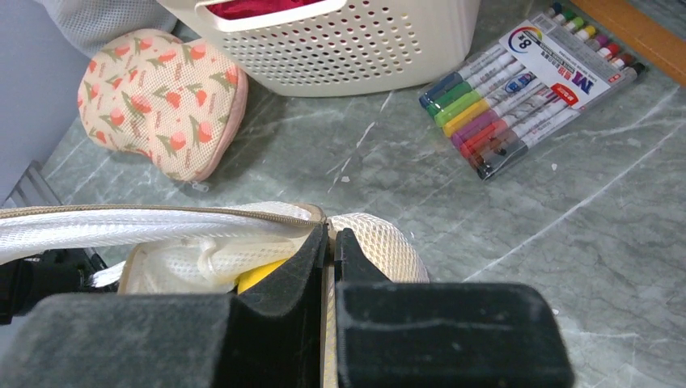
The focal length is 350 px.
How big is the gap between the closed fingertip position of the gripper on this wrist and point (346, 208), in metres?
0.184

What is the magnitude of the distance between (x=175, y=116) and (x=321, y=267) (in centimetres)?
37.6

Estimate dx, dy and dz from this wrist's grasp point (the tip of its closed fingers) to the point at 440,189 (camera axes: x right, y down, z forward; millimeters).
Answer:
(84, -21, 153)

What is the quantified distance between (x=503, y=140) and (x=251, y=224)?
218 mm

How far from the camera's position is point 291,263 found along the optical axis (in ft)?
0.339

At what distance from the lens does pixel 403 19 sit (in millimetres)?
248

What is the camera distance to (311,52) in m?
0.291

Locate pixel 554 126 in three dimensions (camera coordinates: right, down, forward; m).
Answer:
(0.159, -0.051, 0.269)

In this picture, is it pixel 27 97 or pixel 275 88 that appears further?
pixel 27 97

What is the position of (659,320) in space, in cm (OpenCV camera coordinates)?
(19.8, 8.2, 22.1)

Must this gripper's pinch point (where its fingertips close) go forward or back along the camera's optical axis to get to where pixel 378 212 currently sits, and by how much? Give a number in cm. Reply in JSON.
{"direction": "forward", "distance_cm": 16.9}

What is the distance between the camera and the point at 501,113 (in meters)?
0.289

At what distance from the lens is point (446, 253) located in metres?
0.285

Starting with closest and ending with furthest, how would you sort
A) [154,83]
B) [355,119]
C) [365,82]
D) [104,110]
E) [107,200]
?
[365,82] < [355,119] < [154,83] < [104,110] < [107,200]

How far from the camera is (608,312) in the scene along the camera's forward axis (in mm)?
232

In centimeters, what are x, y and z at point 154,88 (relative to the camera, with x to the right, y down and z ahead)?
(-22.8, -12.2, 40.9)

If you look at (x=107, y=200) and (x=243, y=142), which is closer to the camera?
(x=243, y=142)

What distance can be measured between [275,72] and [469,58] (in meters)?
0.180

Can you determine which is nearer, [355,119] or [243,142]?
[355,119]

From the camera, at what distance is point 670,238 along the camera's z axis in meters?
0.231

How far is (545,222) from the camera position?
0.263 metres

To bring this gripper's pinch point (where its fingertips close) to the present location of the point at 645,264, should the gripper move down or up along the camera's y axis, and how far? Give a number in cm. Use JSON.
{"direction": "down", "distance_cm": 3.0}

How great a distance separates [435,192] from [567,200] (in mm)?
99

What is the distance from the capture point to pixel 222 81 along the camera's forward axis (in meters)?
0.367

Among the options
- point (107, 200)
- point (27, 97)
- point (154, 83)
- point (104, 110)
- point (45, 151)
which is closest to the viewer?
point (154, 83)

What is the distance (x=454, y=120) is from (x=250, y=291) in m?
0.258

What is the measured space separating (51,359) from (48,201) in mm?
682
